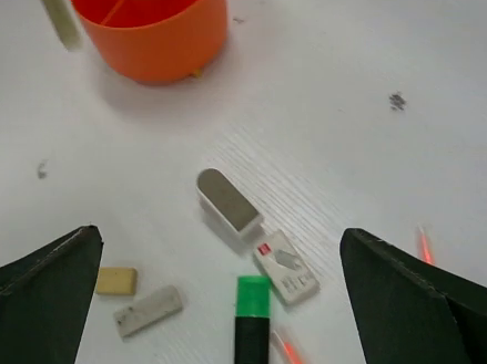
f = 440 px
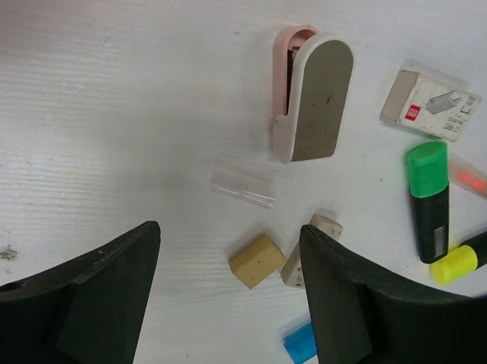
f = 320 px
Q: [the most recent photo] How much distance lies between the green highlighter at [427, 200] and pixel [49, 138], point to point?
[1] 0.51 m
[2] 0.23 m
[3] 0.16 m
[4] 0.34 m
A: [2] 0.23 m
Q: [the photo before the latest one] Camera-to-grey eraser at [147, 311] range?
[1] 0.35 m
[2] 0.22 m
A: [1] 0.35 m
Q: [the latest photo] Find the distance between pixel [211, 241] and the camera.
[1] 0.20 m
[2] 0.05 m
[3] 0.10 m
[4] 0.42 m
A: [1] 0.20 m
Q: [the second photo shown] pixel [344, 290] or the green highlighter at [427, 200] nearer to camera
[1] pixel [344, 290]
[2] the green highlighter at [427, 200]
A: [1] pixel [344, 290]
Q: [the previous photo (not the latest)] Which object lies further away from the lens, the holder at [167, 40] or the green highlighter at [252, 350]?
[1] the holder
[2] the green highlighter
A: [1] the holder
